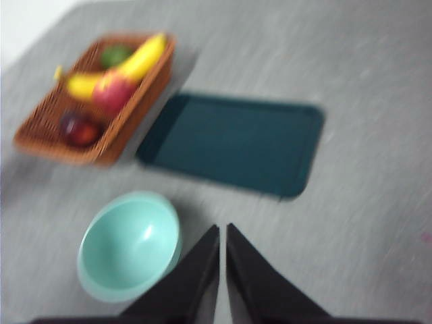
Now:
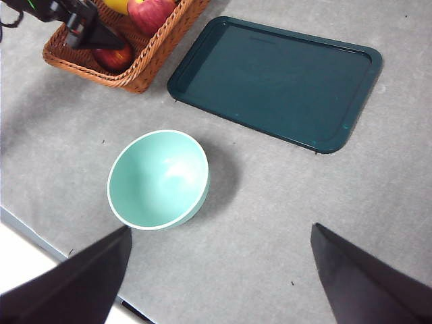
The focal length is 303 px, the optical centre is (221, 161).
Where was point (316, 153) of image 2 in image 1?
[280, 201]
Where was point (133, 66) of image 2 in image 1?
[101, 142]
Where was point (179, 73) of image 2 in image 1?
[146, 143]
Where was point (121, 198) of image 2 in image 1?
[93, 270]
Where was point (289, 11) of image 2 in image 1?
[239, 81]
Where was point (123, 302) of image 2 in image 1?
out of view
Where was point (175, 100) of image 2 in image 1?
[144, 168]
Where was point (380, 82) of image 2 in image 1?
[325, 131]
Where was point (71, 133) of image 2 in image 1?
[42, 212]
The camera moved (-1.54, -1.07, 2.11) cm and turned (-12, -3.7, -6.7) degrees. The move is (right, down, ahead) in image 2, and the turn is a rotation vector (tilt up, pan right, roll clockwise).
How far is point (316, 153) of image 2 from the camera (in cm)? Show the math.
Match in image 1: (280, 201)
Lens distortion: small
Without the rotation = (280, 201) rotated by (12, 3.7, 6.7) degrees = (299, 145)
Disparity in x = 299 - 316 = -17 px
Pixels from centre = 299 - 221 = 78 px
Depth = (focal length · move right - pixels from centre · move ahead) / disparity = (303 · (-1.54) - 78 · 2.11) / (-17) = (-466.62 - 164.58) / (-17) = -631.2 / (-17) = 37.1 cm
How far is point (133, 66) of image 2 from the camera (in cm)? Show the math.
Match in image 1: (101, 142)
Lens distortion: small
Without the rotation = (101, 142) rotated by (12, 3.7, 6.7) degrees = (126, 65)
Disparity in x = 126 - 133 = -7 px, too small to triangulate
Estimated depth ≈ 41.2 cm
